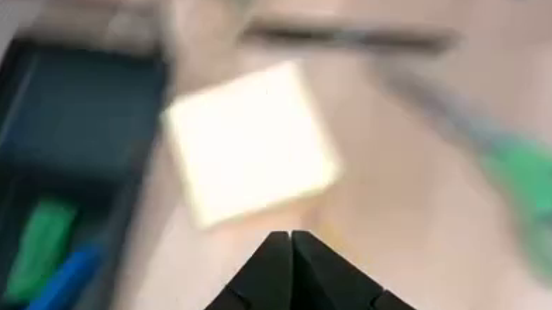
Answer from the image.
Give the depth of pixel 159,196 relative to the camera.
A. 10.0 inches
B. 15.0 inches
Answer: A
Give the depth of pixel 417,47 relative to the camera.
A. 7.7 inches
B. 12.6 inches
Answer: B
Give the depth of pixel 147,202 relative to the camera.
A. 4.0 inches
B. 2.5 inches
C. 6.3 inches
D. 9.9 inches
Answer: D
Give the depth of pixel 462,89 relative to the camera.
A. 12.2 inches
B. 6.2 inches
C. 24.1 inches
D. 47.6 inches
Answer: A
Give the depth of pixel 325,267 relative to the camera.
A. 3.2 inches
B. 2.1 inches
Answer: A
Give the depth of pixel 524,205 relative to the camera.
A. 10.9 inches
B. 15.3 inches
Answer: A
